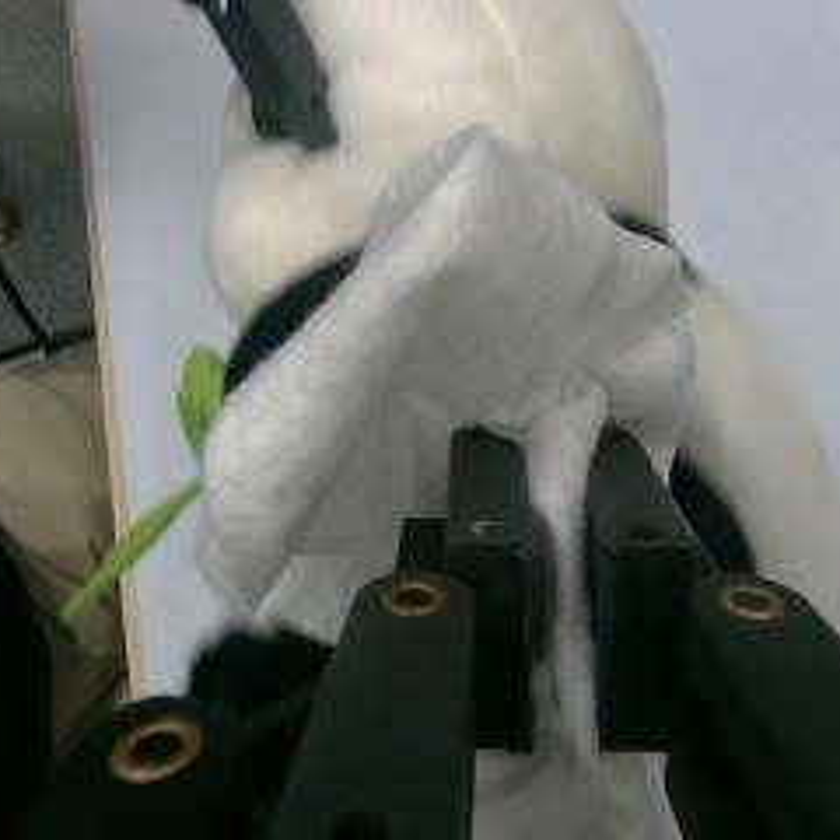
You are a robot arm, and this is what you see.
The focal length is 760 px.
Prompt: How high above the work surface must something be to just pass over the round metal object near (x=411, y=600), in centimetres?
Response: approx. 16.0cm

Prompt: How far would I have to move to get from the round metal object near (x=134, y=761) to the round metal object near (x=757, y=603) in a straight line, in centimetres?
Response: approx. 6.5cm

